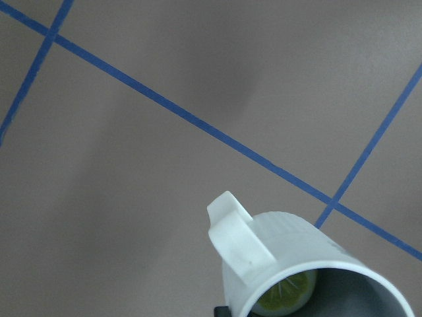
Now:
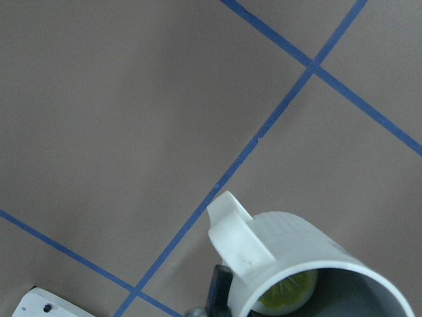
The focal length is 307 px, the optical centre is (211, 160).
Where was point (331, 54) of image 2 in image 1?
[347, 193]
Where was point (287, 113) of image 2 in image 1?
hidden
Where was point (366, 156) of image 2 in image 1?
[384, 270]
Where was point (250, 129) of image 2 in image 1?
hidden
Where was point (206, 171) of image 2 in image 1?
hidden
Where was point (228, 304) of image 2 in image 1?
moved
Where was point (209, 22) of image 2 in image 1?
[242, 177]
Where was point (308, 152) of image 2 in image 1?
hidden
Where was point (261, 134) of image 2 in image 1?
hidden
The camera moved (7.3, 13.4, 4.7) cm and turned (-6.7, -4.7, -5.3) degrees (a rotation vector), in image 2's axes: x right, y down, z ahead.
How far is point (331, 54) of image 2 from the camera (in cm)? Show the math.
Same point in image 1: (347, 193)
Lens distortion: small
With the camera's turn undone = (347, 193) rotated by (6.7, 4.7, 5.3) degrees = (375, 172)
Parallax in y = 172 - 54 = 118 px
Pixels from centre = 172 - 160 = 12 px
Depth = (focal length * move down - pixels from centre * move ahead) / parallax = (307 * 13.4 - 12 * 4.7) / 118 = (4113.8 - 56.4) / 118 = 4057.4 / 118 = 34.4 cm
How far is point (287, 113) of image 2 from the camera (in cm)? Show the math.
Same point in image 1: hidden, so can't triangulate
Estimated depth ~ 36.6 cm
